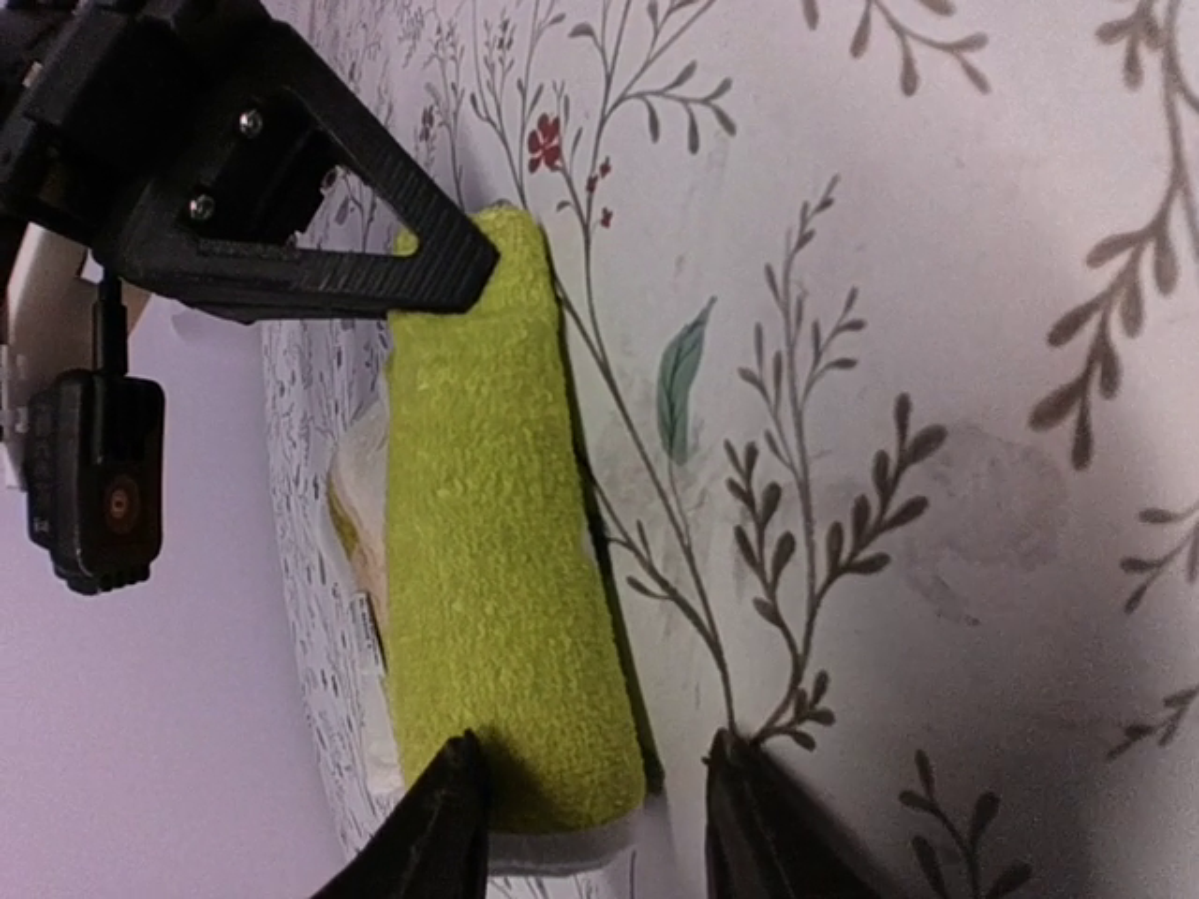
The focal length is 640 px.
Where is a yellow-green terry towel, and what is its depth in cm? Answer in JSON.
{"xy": [501, 635], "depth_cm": 10.3}
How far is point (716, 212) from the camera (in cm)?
9.4
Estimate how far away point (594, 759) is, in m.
0.10
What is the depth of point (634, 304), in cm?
11.2
